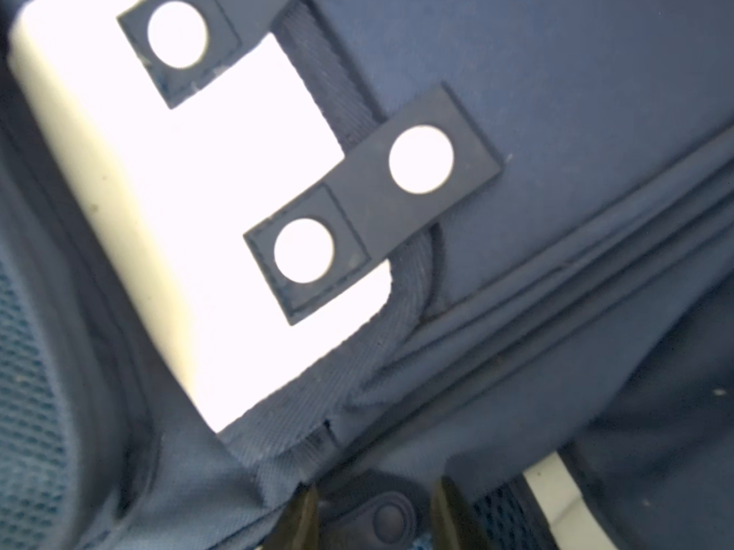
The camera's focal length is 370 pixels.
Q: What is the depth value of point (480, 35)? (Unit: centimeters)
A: approximately 8.2 cm
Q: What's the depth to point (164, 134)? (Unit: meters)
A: approximately 0.090 m
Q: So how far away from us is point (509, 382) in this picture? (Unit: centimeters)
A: approximately 8.8 cm
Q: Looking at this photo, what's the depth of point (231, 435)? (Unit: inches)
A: approximately 3.4 in
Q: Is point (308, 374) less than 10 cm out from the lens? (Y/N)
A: Y
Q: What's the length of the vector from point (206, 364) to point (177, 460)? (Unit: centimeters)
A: approximately 2.2 cm
